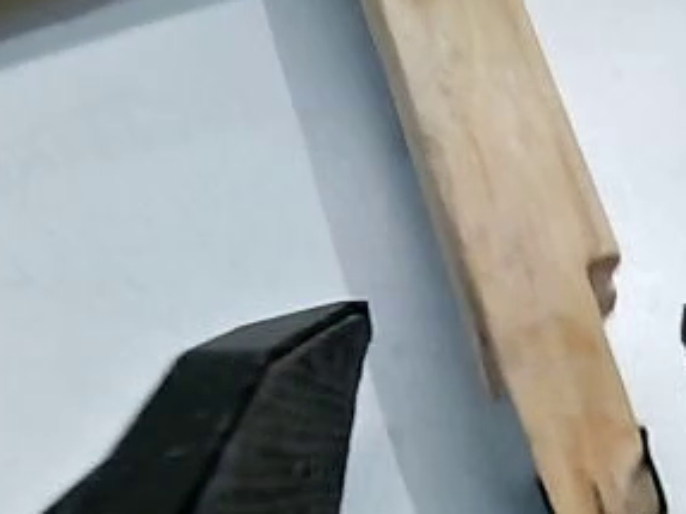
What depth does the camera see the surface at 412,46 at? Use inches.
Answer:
4.5 in
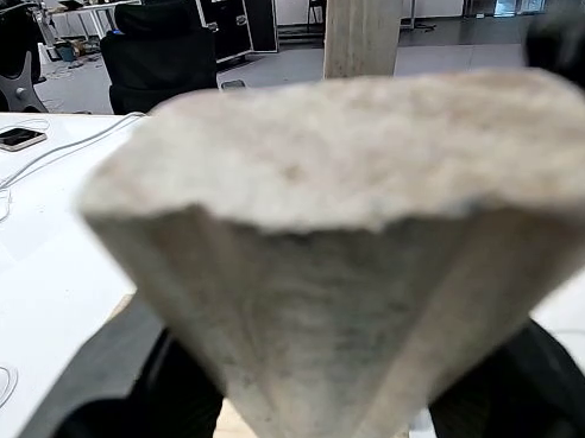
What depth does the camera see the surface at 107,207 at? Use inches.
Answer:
1.6 in
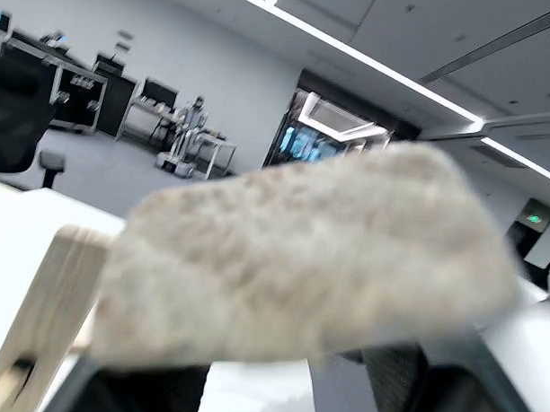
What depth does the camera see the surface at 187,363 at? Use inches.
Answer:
2.0 in
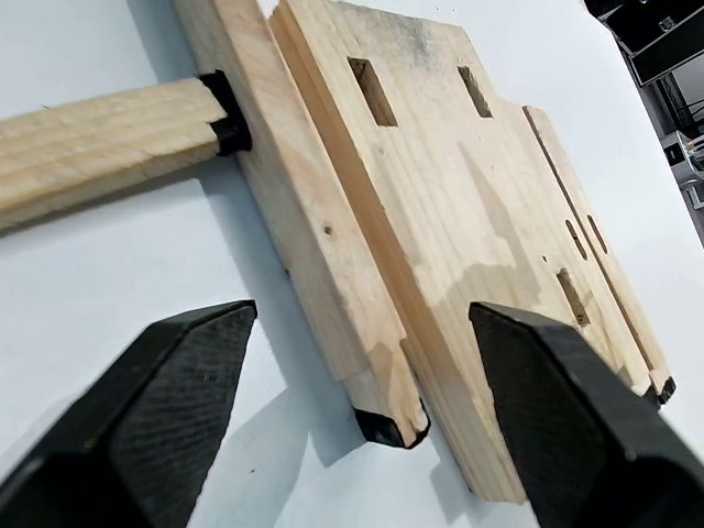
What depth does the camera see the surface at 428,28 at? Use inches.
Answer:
7.4 in
